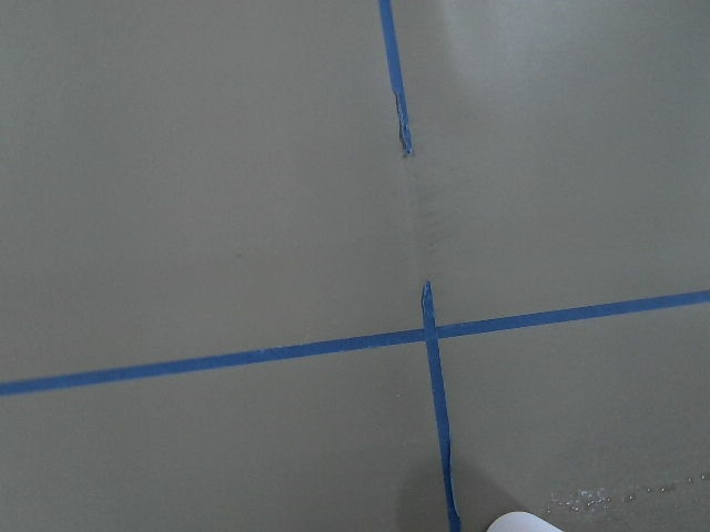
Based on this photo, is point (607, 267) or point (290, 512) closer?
point (290, 512)

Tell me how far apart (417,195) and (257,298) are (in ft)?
0.502

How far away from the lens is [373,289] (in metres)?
0.412

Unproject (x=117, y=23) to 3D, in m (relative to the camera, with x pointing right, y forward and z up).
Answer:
(-0.191, 0.412, 0.197)

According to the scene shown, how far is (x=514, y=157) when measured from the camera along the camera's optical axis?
1.414 feet

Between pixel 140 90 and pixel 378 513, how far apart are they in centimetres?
38.1

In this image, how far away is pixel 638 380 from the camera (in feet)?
1.390

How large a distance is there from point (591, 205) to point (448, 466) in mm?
244

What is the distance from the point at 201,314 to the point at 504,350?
24.2 centimetres

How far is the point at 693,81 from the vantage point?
1.477ft

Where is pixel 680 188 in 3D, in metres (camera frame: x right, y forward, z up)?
(0.279, 0.441, 0.069)

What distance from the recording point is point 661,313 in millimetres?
430

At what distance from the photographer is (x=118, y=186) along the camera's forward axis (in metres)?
0.402

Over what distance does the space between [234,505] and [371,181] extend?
273mm

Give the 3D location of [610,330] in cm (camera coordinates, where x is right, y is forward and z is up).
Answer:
(21.0, 42.5, -5.1)

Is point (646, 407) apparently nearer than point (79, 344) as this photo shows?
No

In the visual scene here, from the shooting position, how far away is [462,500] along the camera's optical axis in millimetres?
404

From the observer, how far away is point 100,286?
394 mm

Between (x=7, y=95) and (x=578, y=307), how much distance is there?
0.485 metres

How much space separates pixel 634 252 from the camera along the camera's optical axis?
43.3cm

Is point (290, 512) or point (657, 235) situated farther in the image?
point (657, 235)
